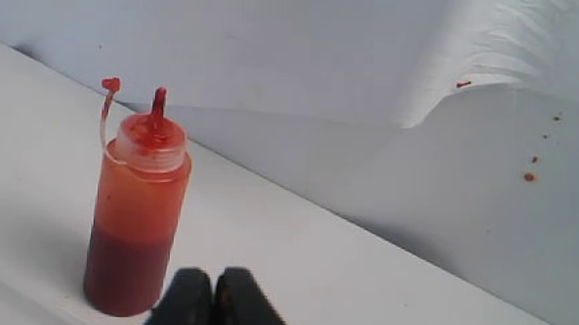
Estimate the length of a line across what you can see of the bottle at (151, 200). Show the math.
True span ~ 6.7 cm
Opposite edges: (97, 195), (182, 203)
Span in pixels = sqrt((182 - 97)**2 + (203 - 195)**2) = 85 px
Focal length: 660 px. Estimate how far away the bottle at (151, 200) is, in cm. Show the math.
Depth = focal length * true span / span in pixels = 660 * 6.7 / 85 = 52.0 cm
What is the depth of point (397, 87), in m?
0.58
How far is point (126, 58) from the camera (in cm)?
83.0
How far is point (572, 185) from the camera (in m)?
0.62
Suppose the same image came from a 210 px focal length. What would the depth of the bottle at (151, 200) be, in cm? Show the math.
Depth = focal length * true span / span in pixels = 210 * 6.7 / 85 = 16.6 cm
